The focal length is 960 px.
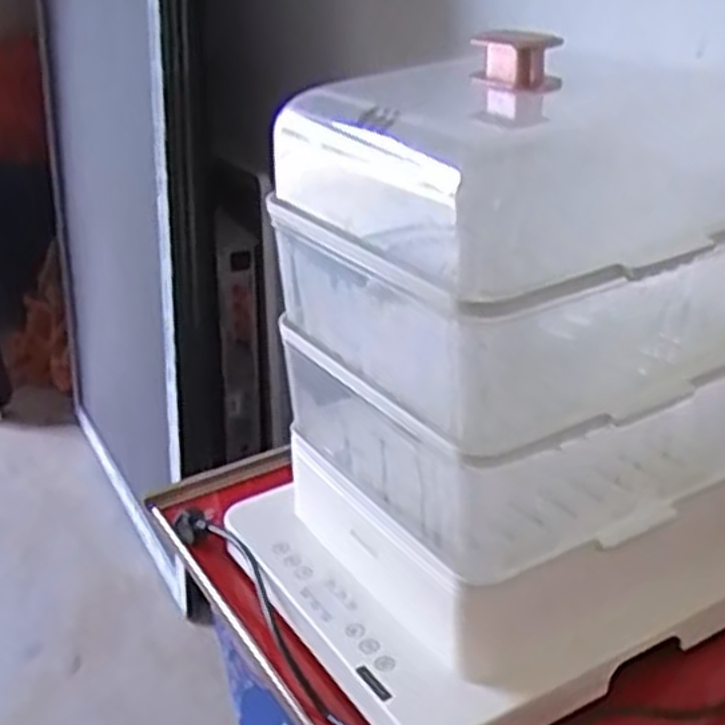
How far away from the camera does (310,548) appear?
74.8cm

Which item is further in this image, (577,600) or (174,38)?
(174,38)

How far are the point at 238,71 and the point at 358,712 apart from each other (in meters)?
1.053

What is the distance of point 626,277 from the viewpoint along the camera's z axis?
541mm

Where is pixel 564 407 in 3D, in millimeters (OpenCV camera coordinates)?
(119, 27, 568)

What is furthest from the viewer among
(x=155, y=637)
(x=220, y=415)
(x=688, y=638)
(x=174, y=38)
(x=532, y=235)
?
(x=220, y=415)

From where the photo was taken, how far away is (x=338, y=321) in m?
0.653

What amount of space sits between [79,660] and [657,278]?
3.314 feet

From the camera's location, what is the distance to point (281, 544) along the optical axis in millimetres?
761

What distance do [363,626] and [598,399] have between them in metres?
0.234

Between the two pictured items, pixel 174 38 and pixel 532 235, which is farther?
pixel 174 38

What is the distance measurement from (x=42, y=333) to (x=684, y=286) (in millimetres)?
1737

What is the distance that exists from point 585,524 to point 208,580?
13.20 inches

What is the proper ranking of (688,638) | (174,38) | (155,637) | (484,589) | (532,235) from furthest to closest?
(155,637) > (174,38) > (688,638) > (484,589) > (532,235)

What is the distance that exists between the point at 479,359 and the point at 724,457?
10.19 inches

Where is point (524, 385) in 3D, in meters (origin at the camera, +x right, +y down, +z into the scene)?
(0.091, 0.013, 0.543)

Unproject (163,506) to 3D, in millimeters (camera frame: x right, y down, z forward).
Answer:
(-190, 138, 901)

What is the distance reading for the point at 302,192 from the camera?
2.254ft

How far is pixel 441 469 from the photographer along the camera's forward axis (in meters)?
0.583

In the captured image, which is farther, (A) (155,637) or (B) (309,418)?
(A) (155,637)

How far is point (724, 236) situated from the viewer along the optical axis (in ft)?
1.889

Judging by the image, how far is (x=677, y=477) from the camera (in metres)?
0.676

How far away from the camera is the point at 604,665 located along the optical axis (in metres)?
0.634
